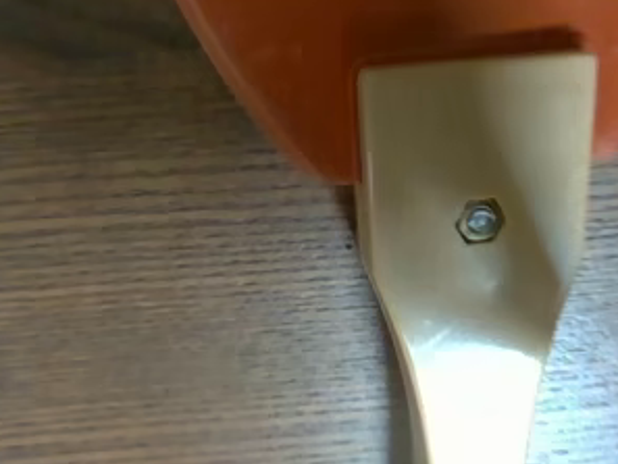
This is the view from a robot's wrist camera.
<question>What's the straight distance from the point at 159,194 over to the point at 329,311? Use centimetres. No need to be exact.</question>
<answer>4 cm</answer>
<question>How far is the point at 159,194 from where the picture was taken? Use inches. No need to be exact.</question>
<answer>5 in</answer>
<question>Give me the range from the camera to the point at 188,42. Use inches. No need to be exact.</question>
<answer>4 in</answer>
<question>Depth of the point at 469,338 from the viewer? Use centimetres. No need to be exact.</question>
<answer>11 cm</answer>
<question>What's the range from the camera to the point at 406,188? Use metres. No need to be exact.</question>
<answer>0.10 m</answer>
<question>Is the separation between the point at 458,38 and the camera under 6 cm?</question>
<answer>No</answer>
